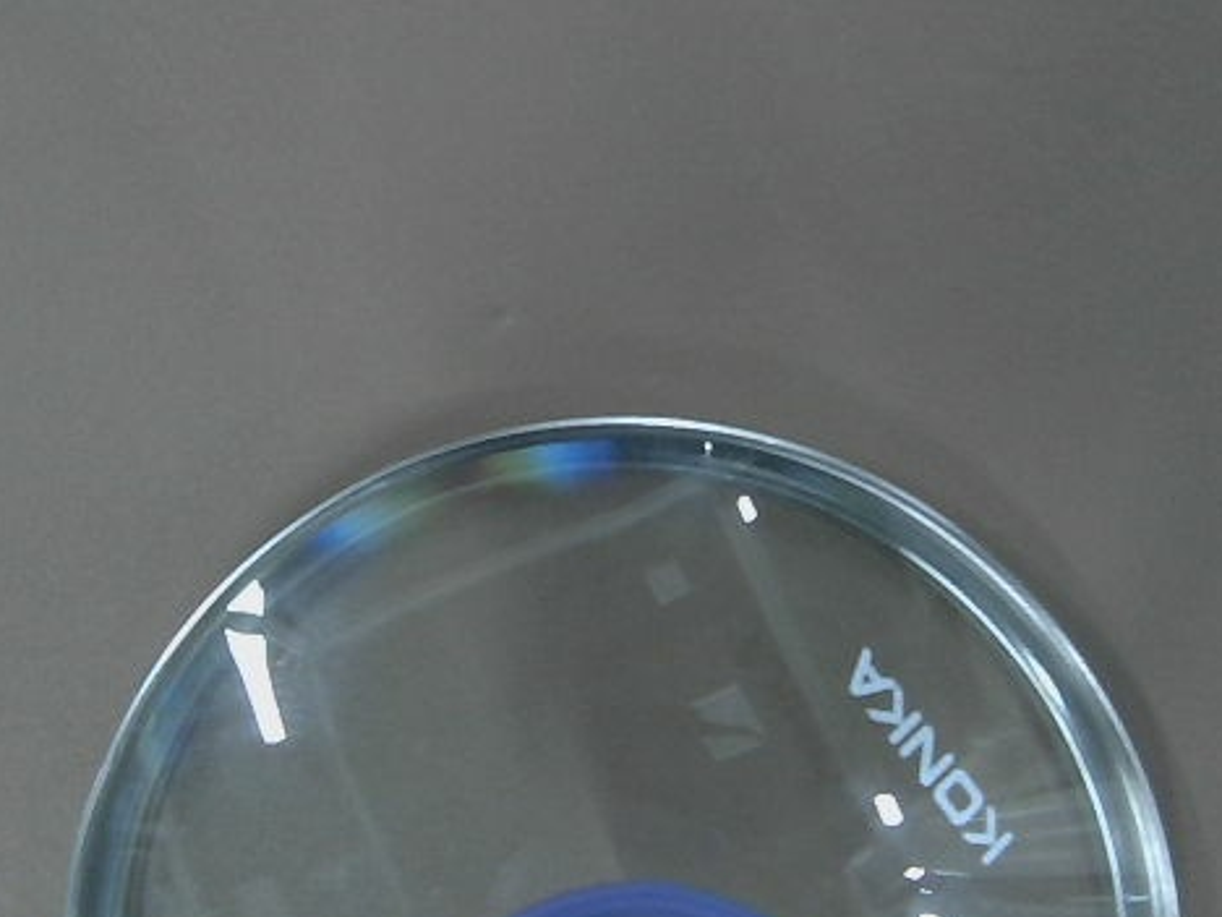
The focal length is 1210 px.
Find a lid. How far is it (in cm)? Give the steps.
Location: (622, 719)
Endpoints: (110, 749), (1137, 749)
Span in pixels = 1137 − 110 = 1027 px
Physical span ≈ 17.0 cm
Depth = focal length × physical span ÷ span in pixels = 1210 × 17.0 ÷ 1027 = 20.0 cm
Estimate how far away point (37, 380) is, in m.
0.201
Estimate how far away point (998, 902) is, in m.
0.200
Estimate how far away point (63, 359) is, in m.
0.201
